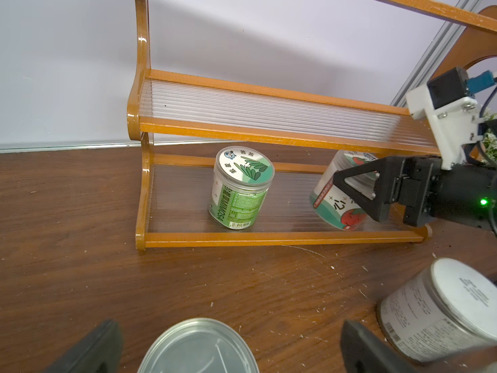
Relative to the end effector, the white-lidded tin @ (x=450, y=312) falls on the right.
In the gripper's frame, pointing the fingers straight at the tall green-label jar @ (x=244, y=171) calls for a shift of 1 inch to the right and 1 inch down.
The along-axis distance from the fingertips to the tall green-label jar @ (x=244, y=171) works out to 9 inches.
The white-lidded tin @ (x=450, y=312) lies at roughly 9 inches from the camera.
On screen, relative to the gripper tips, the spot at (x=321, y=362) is lower.
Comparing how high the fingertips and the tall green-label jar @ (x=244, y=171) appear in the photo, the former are lower.
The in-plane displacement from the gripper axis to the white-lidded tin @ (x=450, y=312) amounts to 9 inches to the right and 5 inches down.
